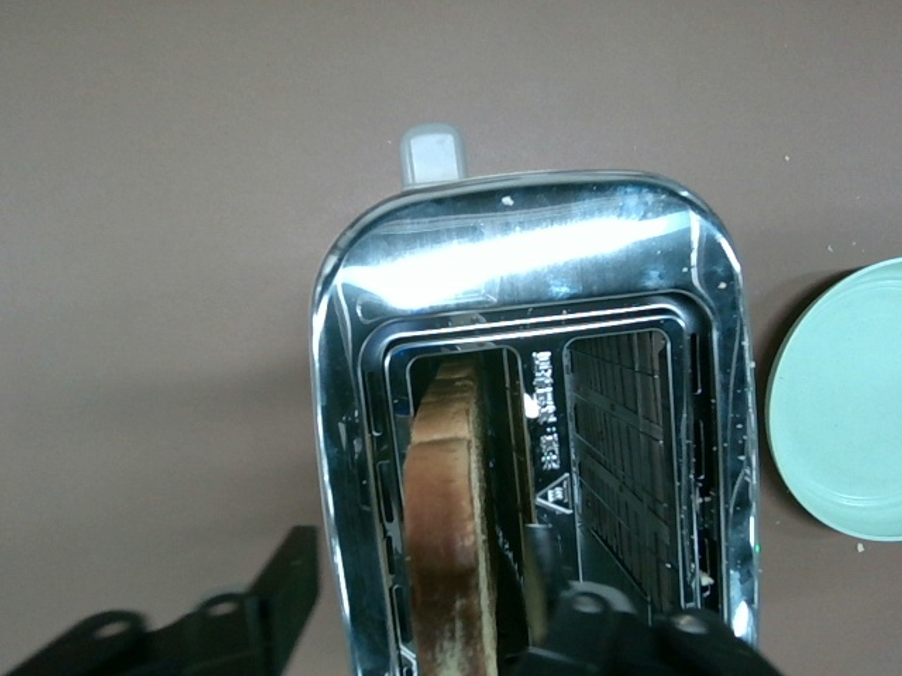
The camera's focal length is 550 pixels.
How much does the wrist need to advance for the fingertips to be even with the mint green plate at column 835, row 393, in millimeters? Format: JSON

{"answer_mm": 219}

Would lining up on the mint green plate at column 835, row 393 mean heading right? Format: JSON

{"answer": true}

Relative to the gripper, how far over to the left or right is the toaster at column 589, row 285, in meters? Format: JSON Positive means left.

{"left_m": -0.054}

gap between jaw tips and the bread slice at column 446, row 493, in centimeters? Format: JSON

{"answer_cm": 3.0}

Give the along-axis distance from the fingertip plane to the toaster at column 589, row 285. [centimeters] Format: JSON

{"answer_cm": 1.9}

